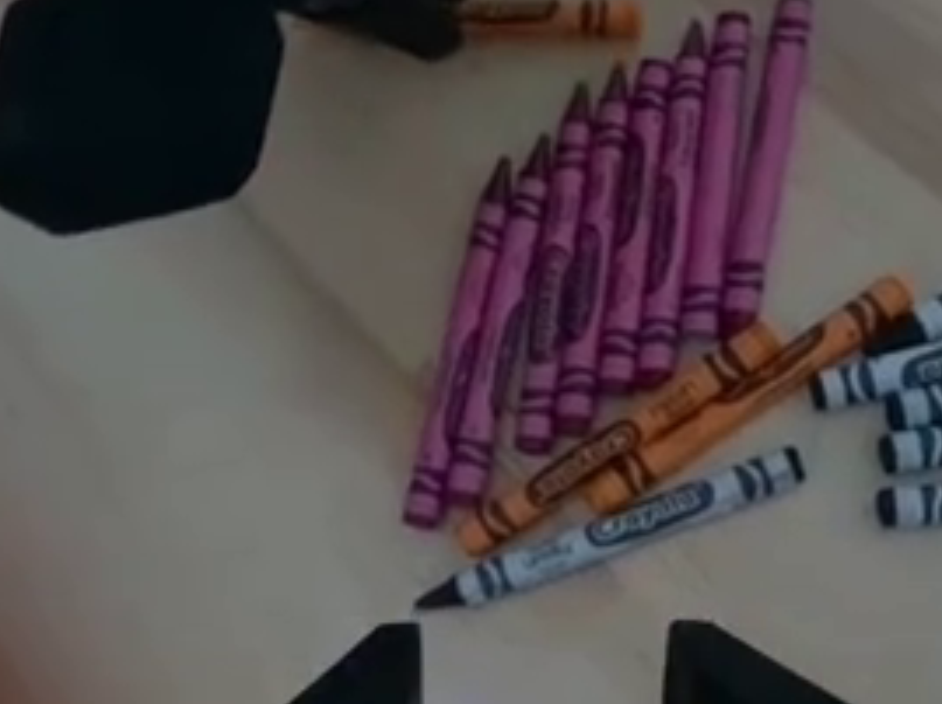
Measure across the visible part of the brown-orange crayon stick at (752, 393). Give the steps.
Real span ≈ 8.3 cm
Edge pixels: (594, 502), (909, 287)
Span in the image = √((909 − 594)² + (502 − 287)²) = 381 px
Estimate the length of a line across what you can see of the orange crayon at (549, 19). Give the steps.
Real span ≈ 4.6 cm
Edge pixels: (460, 19), (639, 19)
Span in the image = 639 − 460 = 179 px
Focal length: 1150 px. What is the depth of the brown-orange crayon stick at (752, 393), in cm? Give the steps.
Distance from the camera = focal length × real span ÷ span in the image = 1150 × 8.3 ÷ 381 = 25.1 cm
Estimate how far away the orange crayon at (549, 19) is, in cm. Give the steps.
Distance from the camera = focal length × real span ÷ span in the image = 1150 × 4.6 ÷ 179 = 29.6 cm
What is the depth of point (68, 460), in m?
0.30
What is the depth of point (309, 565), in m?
0.28
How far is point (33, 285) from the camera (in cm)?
31.3
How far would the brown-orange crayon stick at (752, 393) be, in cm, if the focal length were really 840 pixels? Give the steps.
Distance from the camera = focal length × real span ÷ span in the image = 840 × 8.3 ÷ 381 = 18.3 cm
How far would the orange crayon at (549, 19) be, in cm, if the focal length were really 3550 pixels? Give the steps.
Distance from the camera = focal length × real span ÷ span in the image = 3550 × 4.6 ÷ 179 = 91.2 cm
